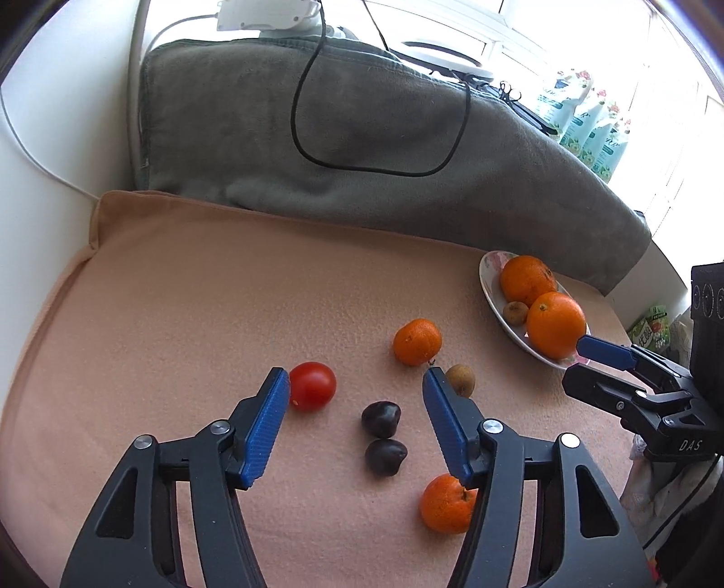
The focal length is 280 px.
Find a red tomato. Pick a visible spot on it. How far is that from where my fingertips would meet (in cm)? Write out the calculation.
Where the fingertips would meet: at (356, 372), depth ~ 13.1 cm
Red tomato: at (312, 380), depth ~ 15.9 cm
Forward = object depth - fingertip depth = 15.9 - 13.1 = 2.8 cm
Right of the fingertips ~ -2.6 cm
Down from the fingertips ~ 1.3 cm
Straight-line distance = sqrt(forward**2 + right**2 + down**2) = sqrt(2.8**2 + (-2.6)**2 + 1.3**2) = 4.0 cm
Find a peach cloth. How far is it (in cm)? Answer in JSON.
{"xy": [169, 319], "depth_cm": 17.7}
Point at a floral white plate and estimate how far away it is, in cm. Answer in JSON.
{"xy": [493, 260], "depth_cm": 30.6}
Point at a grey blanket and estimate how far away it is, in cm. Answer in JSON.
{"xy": [215, 102], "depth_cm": 19.3}
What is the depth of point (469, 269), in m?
0.315
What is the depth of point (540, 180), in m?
0.249
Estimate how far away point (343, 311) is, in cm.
22.9
